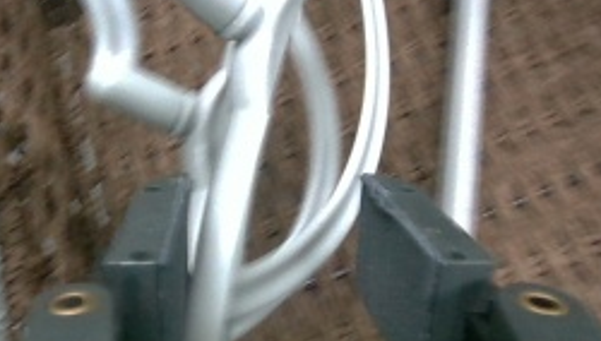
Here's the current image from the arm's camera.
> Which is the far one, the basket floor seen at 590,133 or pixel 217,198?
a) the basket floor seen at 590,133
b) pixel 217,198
a) the basket floor seen at 590,133
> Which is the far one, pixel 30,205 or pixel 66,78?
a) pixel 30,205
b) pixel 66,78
b) pixel 66,78
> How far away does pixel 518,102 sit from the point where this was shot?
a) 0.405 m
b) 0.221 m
b) 0.221 m
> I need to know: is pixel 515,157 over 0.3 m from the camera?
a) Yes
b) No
b) No
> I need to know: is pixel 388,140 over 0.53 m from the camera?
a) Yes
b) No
b) No
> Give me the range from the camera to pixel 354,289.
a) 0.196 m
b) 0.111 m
a) 0.196 m
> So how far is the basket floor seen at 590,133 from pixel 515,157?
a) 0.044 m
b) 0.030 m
b) 0.030 m
